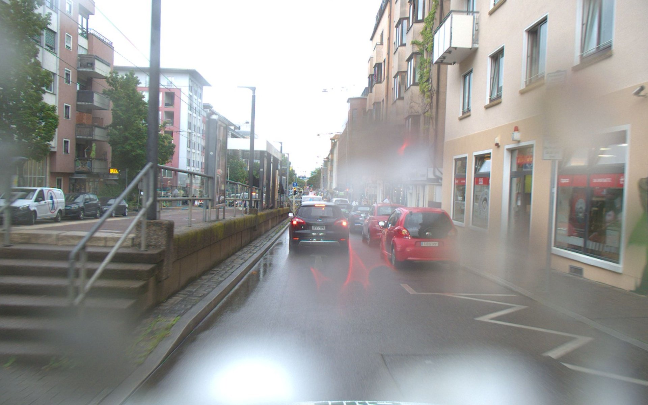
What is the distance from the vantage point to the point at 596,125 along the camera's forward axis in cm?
1121

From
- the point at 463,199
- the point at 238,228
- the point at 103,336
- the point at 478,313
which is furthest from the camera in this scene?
the point at 463,199

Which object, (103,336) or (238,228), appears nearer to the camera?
(103,336)

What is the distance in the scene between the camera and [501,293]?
9.94 m

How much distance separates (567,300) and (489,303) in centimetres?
129

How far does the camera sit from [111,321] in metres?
5.49

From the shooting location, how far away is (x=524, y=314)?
26.0 feet

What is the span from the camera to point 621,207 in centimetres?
1066

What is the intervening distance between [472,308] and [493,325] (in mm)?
1267

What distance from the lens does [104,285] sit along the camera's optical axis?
19.5 feet

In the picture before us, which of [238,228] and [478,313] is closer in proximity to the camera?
[478,313]

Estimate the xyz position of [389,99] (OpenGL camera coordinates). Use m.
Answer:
(4.68, 7.41, -42.28)

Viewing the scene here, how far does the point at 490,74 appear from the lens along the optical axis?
18.3 metres

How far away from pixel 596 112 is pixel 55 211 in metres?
27.7

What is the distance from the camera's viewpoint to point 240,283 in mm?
10027

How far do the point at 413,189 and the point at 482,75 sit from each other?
12.0m

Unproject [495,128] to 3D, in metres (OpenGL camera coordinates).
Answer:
(5.31, 2.17, -17.40)

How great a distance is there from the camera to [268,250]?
16.1 m

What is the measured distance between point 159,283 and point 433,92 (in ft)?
72.6

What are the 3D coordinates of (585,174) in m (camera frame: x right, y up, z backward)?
(5.51, 0.51, -11.72)

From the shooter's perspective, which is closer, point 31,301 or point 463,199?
point 31,301

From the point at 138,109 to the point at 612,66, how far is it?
45042 millimetres

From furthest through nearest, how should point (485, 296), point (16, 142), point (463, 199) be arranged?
point (16, 142) > point (463, 199) > point (485, 296)
